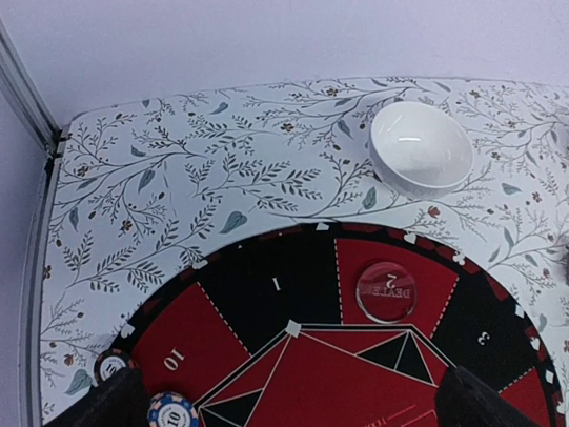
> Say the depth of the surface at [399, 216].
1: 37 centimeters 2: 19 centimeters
1
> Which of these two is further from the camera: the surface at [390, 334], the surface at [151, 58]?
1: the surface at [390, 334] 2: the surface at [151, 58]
2
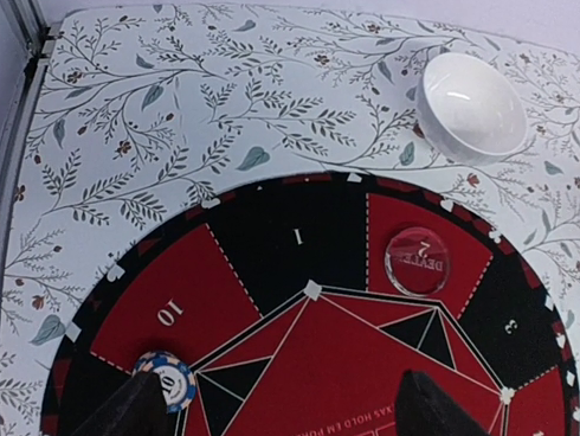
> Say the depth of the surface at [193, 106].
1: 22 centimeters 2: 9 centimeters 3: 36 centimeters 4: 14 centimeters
3
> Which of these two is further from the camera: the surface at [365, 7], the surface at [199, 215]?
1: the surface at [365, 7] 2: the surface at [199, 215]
1
